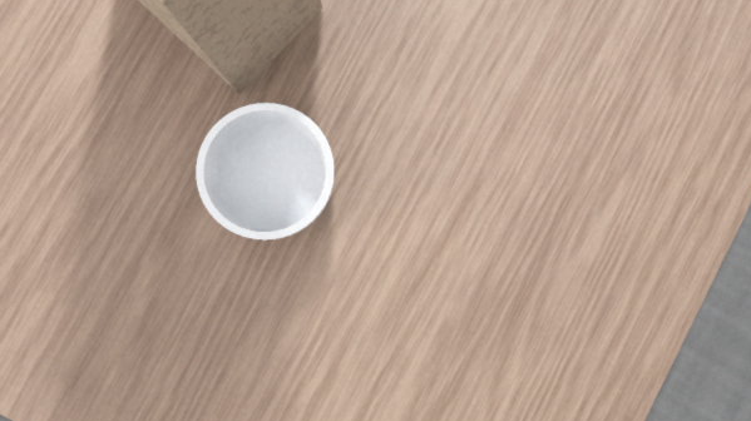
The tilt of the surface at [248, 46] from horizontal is 90 deg.
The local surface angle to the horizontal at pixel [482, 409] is 0 deg.
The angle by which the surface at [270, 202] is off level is 0 deg.
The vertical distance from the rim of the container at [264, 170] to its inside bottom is 1.6 centimeters.
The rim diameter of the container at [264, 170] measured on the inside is 4.0 centimeters.
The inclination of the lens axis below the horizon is 86 deg.
